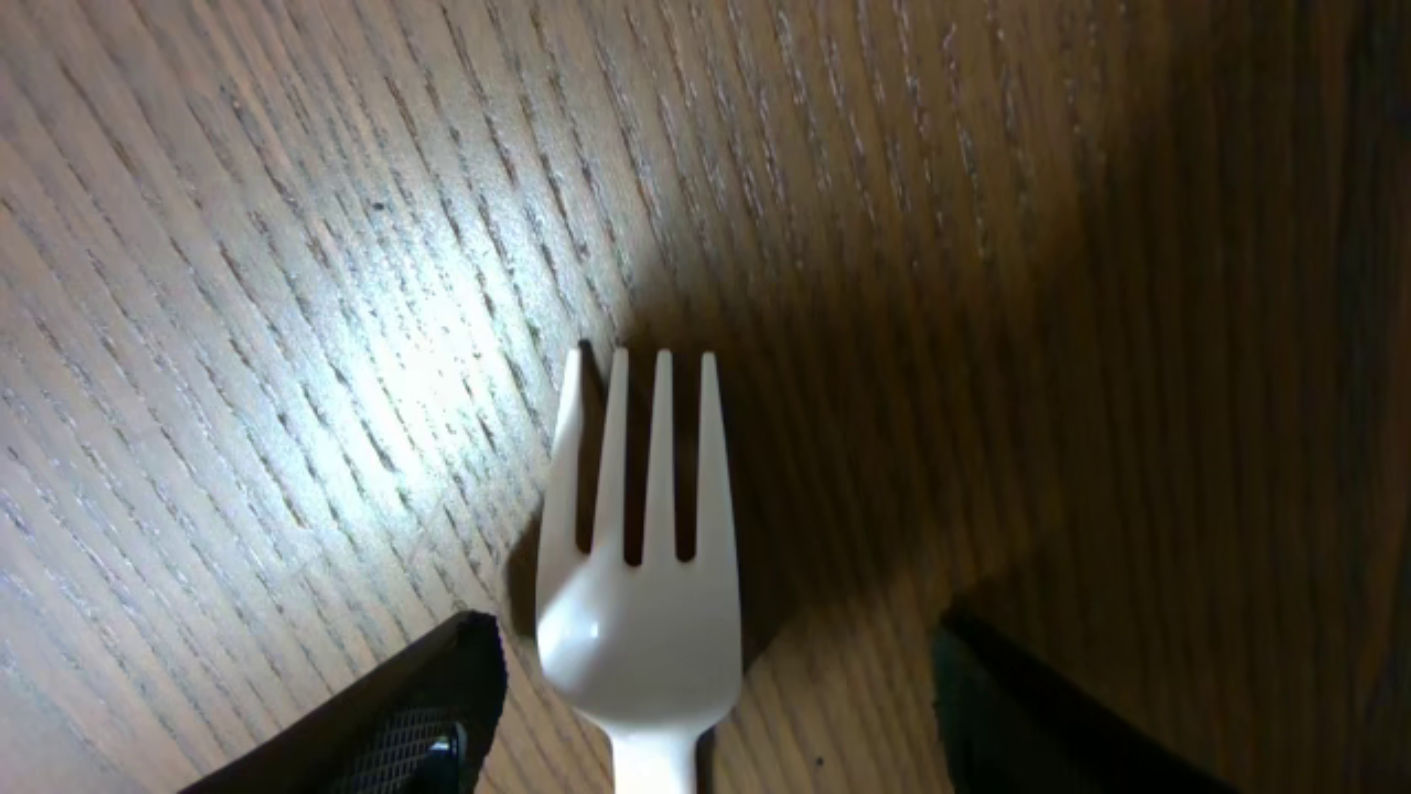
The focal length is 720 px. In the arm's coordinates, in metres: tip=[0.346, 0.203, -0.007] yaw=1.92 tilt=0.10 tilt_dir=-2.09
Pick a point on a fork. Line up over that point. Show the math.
Fork: at (640, 625)
Spot straight below the gripper: (705, 652)
Error right in the picture ≈ -0.007 m
Error up in the picture ≈ 0.009 m
Picture right, in the arm's axes = (cos(yaw), sin(yaw)) = (cos(1.92), sin(1.92)) = (-0.342, 0.940)
Picture up, in the arm's axes = (-sin(yaw), cos(yaw)) = (-0.940, -0.342)
Move = error right × picture right + error up × picture up = -0.007 × (-0.342, 0.940) + 0.009 × (-0.940, -0.342) = (-0.006, -0.010) m
Goal = tip + move = (0.346, 0.203) + (-0.006, -0.010) = (0.340, 0.193) m
Distance to move = √((-0.006)² + (-0.010)²) = 0.012 m
Lined up before moving (within 0.02 m)? 0.012 < 0.02, so yes
